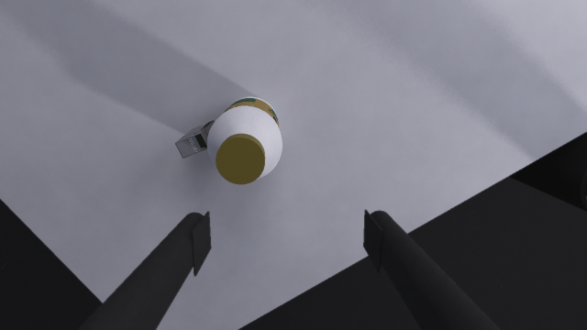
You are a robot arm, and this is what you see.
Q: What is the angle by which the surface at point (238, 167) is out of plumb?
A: 90°
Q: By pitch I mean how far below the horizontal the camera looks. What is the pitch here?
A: 73°
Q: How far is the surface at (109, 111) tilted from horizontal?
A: 0°
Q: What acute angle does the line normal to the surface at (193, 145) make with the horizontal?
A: 90°
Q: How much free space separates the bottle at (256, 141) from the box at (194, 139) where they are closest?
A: 0.6 cm
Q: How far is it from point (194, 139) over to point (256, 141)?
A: 8.9 cm
